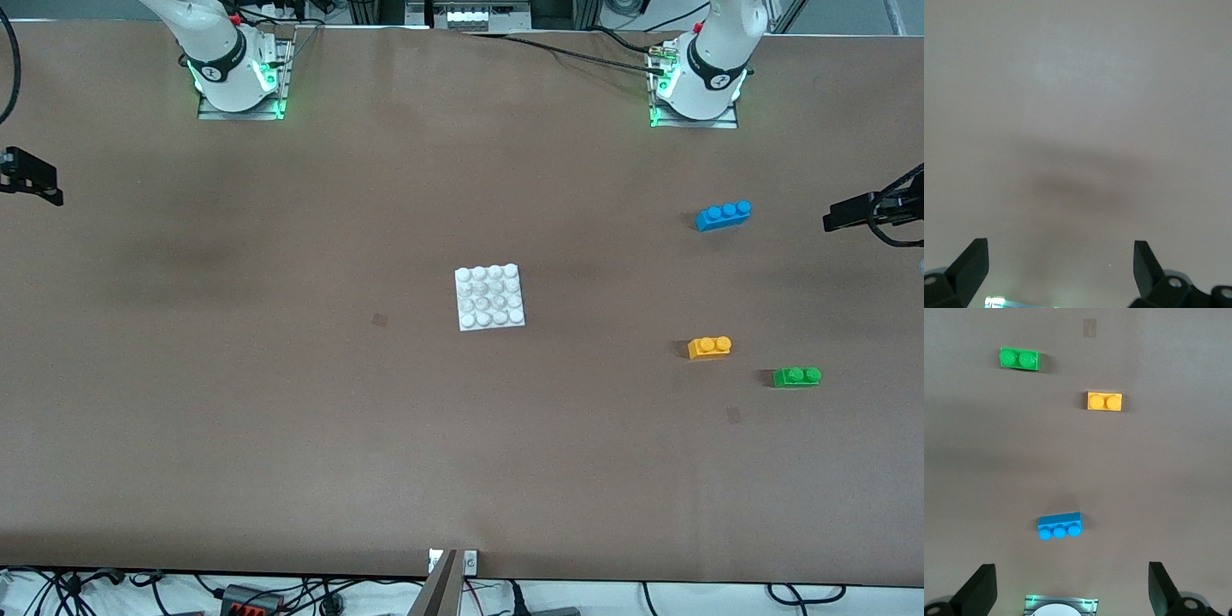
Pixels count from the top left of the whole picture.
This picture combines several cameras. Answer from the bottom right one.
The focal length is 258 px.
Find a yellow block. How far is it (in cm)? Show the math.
Location: (1104, 401)
Endpoints: (1087, 400), (1122, 402)
Size in the image = √((1122 − 1087)² + (402 − 400)²) = 35 px
Real size ≈ 6.3 cm
Depth = focal length × real size ÷ size in the image = 258 × 6.3 ÷ 35 = 46.4 cm
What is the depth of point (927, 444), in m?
0.525
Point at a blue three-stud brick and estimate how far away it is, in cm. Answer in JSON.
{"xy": [1060, 526], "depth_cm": 56.5}
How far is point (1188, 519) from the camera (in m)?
0.615
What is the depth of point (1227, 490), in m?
0.591
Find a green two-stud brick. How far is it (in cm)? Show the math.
Location: (1018, 358)
Endpoints: (999, 356), (1039, 361)
Size in the image = √((1039 − 999)² + (361 − 356)²) = 40 px
Real size ≈ 6.7 cm
Depth = focal length × real size ÷ size in the image = 258 × 6.7 ÷ 40 = 43.2 cm
